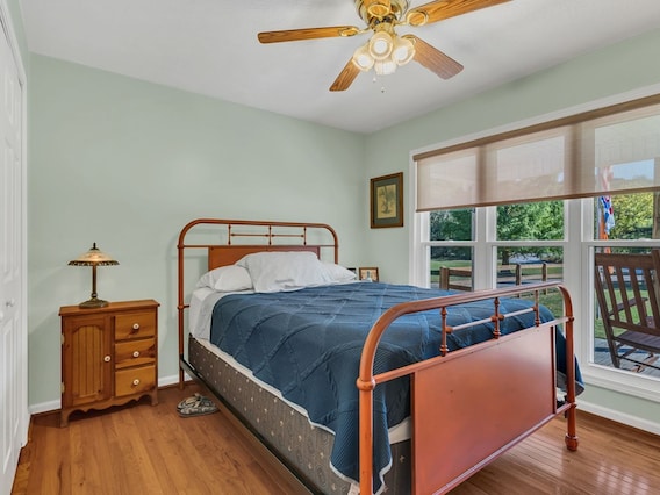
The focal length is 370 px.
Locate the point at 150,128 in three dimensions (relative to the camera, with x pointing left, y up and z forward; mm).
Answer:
(1471, 972, 2940)

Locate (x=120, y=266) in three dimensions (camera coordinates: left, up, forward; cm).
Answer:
(163, -15, 278)

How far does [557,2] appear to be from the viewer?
6.81 feet

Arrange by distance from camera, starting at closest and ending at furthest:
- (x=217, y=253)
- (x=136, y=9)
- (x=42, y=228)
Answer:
(x=136, y=9) < (x=42, y=228) < (x=217, y=253)

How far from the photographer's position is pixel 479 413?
1.57 metres

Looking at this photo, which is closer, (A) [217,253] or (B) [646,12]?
(B) [646,12]

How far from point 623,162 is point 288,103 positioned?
2.63 m

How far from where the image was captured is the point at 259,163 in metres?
3.55

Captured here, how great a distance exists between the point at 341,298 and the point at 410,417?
47.4 inches

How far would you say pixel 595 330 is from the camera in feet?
9.05

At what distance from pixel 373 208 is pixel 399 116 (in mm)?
1038

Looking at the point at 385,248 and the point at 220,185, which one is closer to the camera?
the point at 220,185

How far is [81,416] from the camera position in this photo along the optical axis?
246 cm

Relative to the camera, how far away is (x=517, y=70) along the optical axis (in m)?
2.85

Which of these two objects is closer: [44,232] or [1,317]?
[1,317]

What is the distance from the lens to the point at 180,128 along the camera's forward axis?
3.08 metres

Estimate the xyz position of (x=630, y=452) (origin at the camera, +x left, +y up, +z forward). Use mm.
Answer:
(-1707, -1170, 2161)

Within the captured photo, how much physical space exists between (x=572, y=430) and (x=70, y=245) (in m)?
3.47

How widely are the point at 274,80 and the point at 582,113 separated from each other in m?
2.28

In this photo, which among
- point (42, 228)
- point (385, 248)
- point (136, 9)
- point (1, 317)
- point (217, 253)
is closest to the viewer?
point (1, 317)

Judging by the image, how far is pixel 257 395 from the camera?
196 centimetres

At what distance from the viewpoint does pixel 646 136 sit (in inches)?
95.2

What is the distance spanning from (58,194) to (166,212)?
74cm
